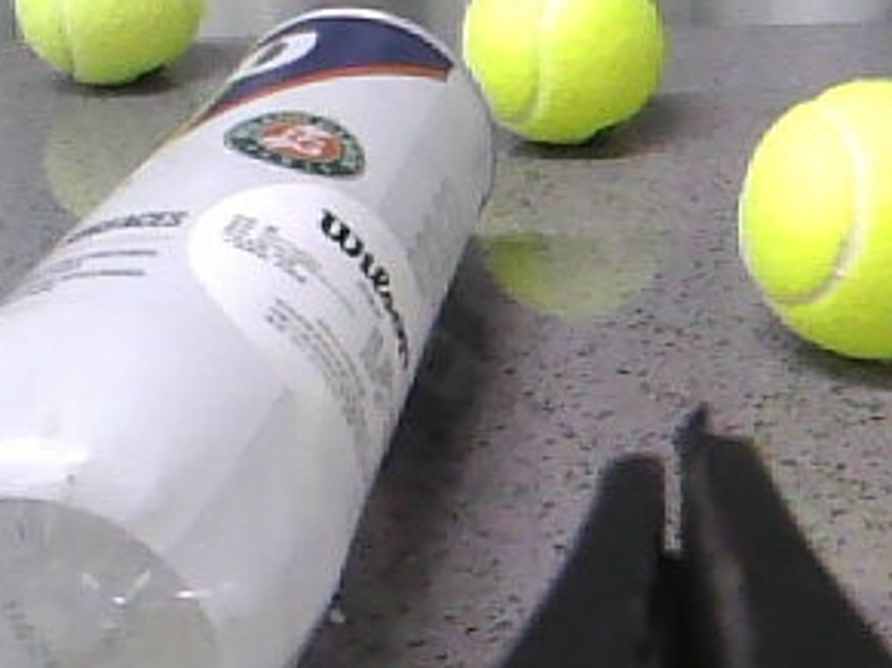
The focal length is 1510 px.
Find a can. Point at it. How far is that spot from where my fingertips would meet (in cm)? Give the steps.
Where the fingertips would meet: pixel (694, 559), depth ≈ 11.7 cm
Can: pixel (252, 320), depth ≈ 25.0 cm
Forward = object depth − fingertip depth = 25.0 − 11.7 = 13.3 cm
Right of the fingertips ≈ -7.0 cm
Down from the fingertips ≈ -0.3 cm
Total distance = √(forward² + right² + down²) = √(13.3² + (-7.0)² + (-0.3)²) = 15.0 cm
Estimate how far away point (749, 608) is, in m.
0.088
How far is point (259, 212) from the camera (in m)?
0.279
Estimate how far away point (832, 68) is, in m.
0.591
